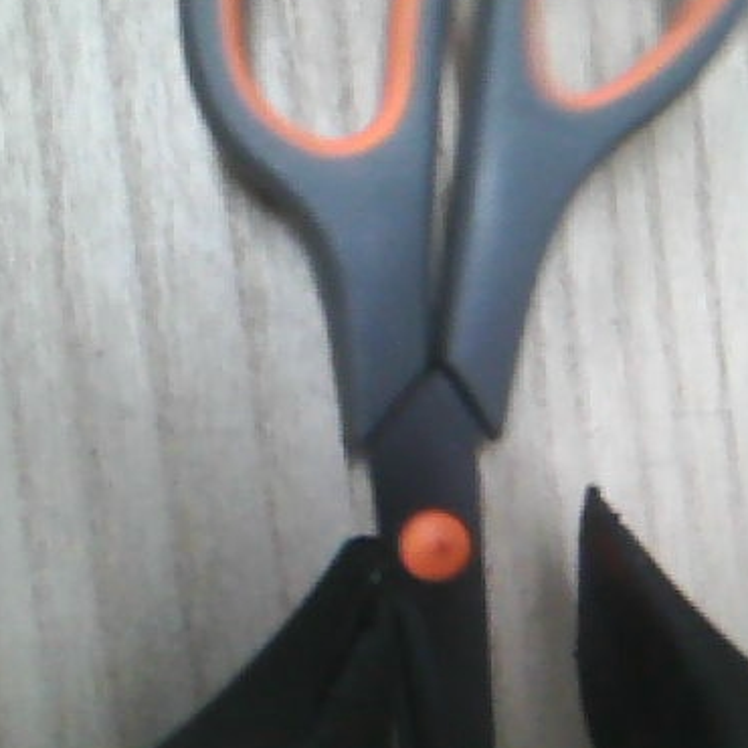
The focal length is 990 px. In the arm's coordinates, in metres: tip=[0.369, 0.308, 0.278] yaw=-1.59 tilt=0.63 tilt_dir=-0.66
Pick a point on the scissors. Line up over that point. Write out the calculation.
Scissors: pixel (381, 247)
Spot straight below the gripper: (419, 583)
Offset right in the picture ≈ -0.006 m
Offset up in the picture ≈ 0.049 m
Picture right, in the arm's axes = (cos(yaw), sin(yaw)) = (cos(-1.59), sin(-1.59)) = (-0.019, -1.000)
Picture up, in the arm's axes = (-sin(yaw), cos(yaw)) = (1.000, -0.019)
Move = offset right · picture right + offset up · picture up = -0.006 · (-0.019, -1.000) + 0.049 · (1.000, -0.019) = (0.049, 0.005) m
Goal = tip + move = (0.369, 0.308) + (0.049, 0.005) = (0.418, 0.313) m
Distance to move = √(0.049² + 0.005²) = 0.049 m
Lined up before the move (within 0.02 m)? 0.049 ≥ 0.02, so no
